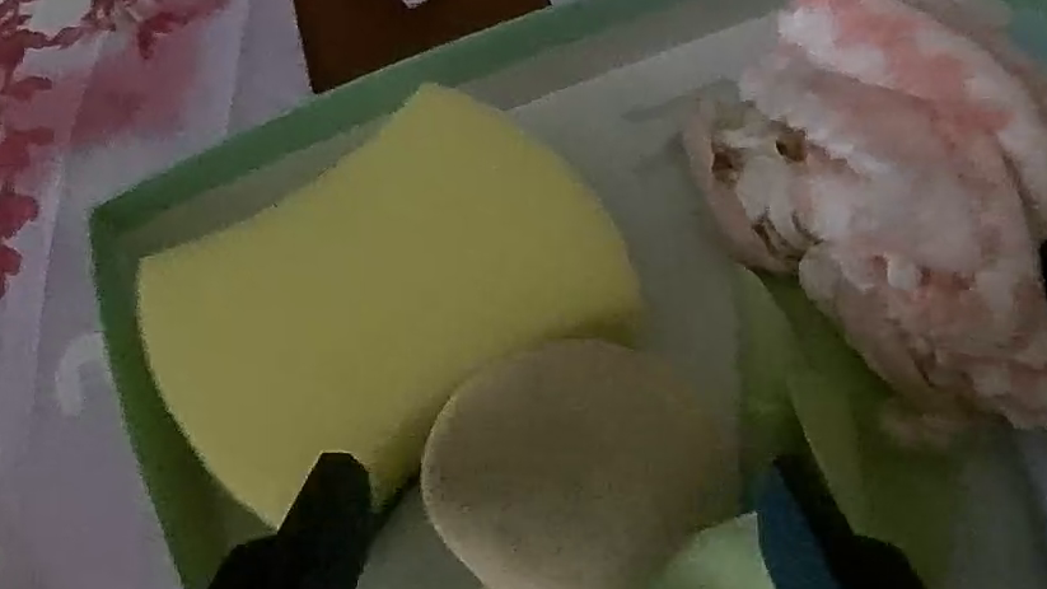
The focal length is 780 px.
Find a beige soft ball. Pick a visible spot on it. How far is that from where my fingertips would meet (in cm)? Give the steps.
Where the fingertips would meet: pixel (557, 474), depth ≈ 13.1 cm
Beige soft ball: pixel (573, 464), depth ≈ 12.7 cm
Ahead = object depth - fingertip depth = 12.7 - 13.1 = -0.4 cm
Right of the fingertips ≈ 0.3 cm
Down from the fingertips ≈ -0.2 cm
Distance = √(ahead² + right² + down²) = √((-0.4)² + 0.3² + (-0.2)²) = 0.5 cm
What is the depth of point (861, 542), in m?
0.090
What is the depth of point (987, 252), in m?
0.129
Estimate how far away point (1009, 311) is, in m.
0.130
